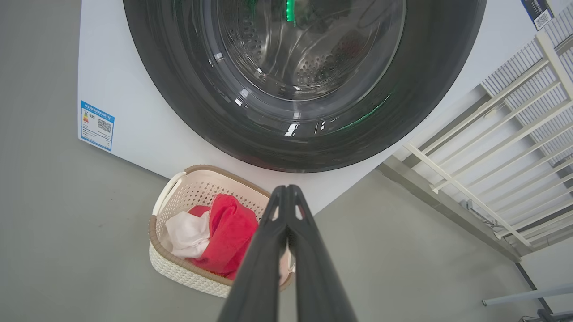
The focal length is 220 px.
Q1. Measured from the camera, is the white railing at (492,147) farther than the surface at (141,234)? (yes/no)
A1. Yes

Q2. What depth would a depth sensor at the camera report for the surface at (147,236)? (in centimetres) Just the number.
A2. 45.6

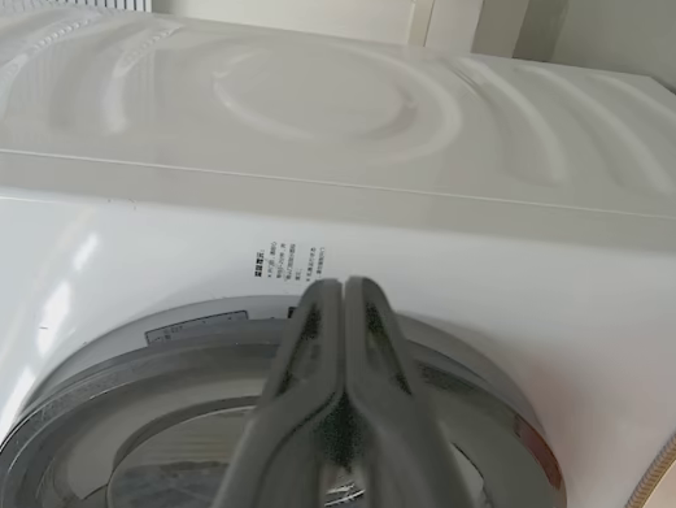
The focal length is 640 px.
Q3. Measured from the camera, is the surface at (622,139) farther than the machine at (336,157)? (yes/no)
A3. Yes

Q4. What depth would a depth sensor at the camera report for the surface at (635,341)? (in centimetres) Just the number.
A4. 48.7

